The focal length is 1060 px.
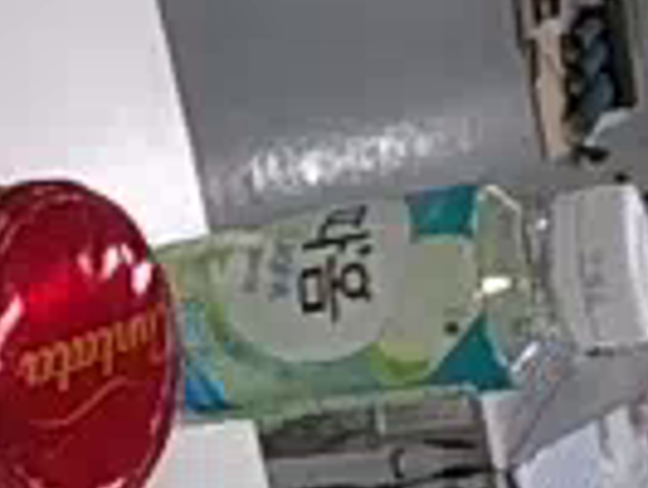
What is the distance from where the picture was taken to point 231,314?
0.927 feet

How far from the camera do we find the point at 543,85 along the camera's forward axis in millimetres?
4761

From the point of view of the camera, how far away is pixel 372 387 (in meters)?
0.276

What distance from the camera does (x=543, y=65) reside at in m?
4.724

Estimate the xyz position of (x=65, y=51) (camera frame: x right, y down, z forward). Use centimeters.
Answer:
(-8.9, -6.5, 36.4)

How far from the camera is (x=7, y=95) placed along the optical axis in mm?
331

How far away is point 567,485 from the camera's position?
1.268m

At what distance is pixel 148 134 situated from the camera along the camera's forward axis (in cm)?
40.3

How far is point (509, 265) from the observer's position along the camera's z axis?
0.265 metres

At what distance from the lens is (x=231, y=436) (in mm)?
418
